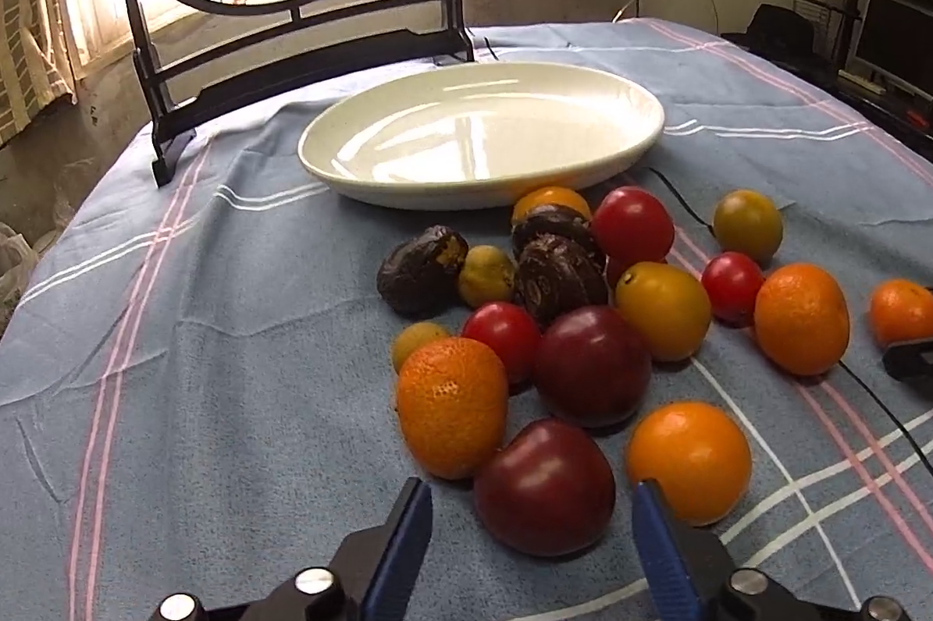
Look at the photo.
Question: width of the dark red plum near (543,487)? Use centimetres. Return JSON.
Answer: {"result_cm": 3.8}

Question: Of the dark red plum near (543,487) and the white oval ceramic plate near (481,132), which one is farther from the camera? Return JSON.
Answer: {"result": "white oval ceramic plate"}

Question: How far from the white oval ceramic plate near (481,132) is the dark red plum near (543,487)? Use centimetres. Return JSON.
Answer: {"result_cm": 29.6}

